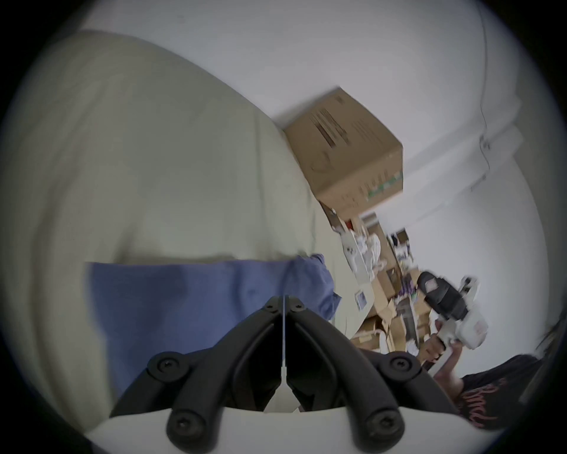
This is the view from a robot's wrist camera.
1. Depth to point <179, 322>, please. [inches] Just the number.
5.2
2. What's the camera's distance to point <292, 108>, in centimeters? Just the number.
89.6
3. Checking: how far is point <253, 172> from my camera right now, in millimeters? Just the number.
403
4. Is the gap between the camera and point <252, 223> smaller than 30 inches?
yes
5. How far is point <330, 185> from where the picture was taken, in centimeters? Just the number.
74.5
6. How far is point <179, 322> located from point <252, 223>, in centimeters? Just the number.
21.3
